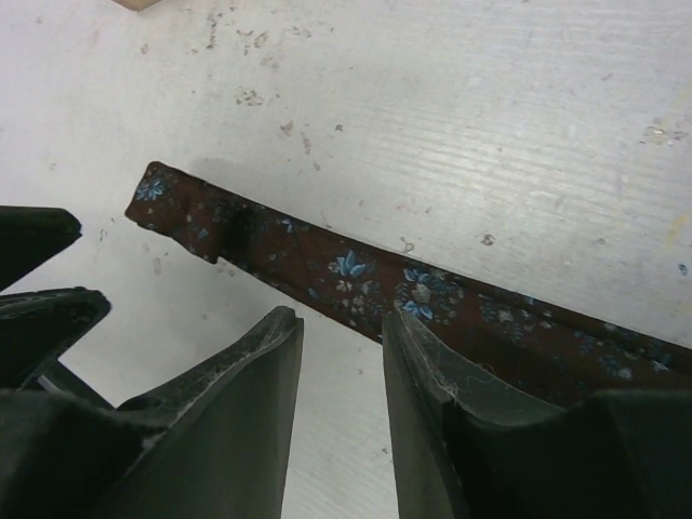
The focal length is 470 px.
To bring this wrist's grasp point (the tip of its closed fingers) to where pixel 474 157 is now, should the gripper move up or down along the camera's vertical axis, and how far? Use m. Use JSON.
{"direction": "up", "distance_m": 0.063}

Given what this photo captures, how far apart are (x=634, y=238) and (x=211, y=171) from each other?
0.223 metres

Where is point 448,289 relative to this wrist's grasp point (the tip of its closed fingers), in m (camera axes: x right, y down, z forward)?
(0.045, -0.005, 0.050)

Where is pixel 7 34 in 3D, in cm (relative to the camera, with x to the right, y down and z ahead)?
(-28.9, -19.3, 39.8)

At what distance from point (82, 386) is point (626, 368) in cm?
34.9

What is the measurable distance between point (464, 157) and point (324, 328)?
0.356 ft

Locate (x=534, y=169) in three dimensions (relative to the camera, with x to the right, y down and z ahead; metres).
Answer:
(0.078, -0.038, 0.194)

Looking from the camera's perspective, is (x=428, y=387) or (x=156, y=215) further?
(x=156, y=215)

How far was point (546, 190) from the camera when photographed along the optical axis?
7.53 inches

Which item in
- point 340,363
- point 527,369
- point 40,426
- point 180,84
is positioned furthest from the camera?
point 180,84

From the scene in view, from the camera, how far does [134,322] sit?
31.6 centimetres

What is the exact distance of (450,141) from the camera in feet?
0.692

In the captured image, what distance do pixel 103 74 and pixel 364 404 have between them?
0.960 feet

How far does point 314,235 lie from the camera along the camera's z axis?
0.761 ft

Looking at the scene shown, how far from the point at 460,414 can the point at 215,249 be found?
0.629 ft

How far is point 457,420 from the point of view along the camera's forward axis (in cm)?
6.1

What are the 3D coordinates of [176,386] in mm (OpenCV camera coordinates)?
(-30, 23, 84)

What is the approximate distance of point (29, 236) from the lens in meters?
0.183

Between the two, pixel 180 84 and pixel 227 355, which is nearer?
pixel 227 355

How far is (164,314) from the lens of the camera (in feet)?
0.991

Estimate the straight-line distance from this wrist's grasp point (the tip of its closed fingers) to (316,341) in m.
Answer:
0.100

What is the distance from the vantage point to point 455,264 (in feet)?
0.688

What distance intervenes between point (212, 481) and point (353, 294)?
161mm

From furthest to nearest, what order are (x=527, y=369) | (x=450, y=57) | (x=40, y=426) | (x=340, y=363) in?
(x=340, y=363)
(x=450, y=57)
(x=527, y=369)
(x=40, y=426)

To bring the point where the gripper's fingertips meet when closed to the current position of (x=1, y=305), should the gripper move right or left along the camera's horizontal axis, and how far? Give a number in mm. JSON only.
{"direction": "left", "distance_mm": 104}

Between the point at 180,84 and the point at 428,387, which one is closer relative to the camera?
the point at 428,387

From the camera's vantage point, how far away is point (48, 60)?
1.208 feet
